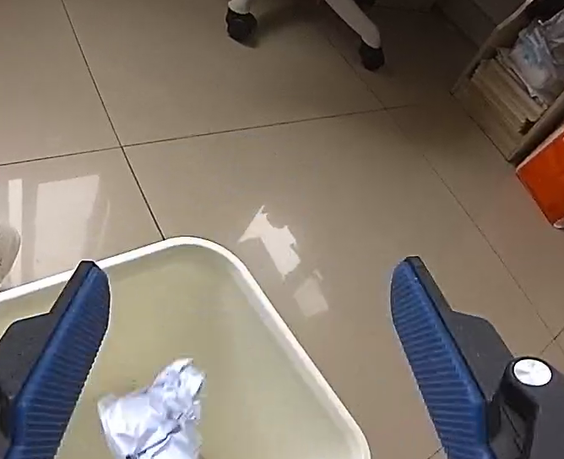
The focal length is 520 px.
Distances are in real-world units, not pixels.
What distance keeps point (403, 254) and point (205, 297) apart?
51.5 cm

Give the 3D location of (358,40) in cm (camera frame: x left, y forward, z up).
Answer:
(-18.8, 118.6, 44.6)

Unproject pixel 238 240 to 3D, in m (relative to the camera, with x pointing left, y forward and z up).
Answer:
(0.060, 0.720, -0.015)

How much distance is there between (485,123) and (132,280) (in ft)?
3.468

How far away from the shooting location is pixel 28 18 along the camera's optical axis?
2.567 ft

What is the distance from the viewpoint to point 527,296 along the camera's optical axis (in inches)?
35.52

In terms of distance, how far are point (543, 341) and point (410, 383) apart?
326 mm

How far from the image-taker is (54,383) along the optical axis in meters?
0.083

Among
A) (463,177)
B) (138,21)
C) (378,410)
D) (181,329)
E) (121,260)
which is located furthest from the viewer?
(463,177)

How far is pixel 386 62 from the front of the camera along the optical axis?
46.37 inches

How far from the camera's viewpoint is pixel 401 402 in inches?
26.63

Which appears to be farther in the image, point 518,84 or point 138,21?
point 518,84

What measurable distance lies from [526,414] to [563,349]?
0.944 metres

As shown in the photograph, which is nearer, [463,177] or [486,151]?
[463,177]

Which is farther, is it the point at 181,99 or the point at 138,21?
the point at 138,21

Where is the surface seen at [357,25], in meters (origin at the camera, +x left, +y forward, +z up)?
(-0.170, 1.074, 0.440)

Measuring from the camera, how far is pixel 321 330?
2.279 feet

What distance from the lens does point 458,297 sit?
0.832 m

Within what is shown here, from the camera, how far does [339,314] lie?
720 millimetres

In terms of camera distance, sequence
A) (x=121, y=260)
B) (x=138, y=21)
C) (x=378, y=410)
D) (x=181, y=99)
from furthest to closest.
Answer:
(x=138, y=21), (x=181, y=99), (x=378, y=410), (x=121, y=260)

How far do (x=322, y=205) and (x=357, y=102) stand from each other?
0.310 m

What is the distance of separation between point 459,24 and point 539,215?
0.760m

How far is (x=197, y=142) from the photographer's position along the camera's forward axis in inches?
31.02
